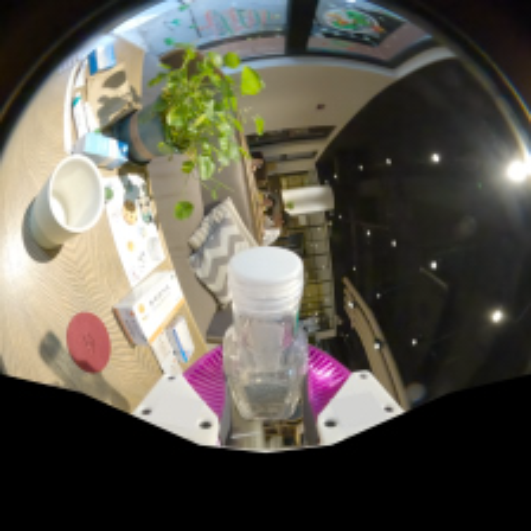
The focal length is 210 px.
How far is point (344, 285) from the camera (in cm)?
596.3
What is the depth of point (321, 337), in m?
6.685
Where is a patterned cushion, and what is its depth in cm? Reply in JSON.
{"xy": [226, 240], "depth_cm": 114.6}
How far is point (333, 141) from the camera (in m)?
3.750
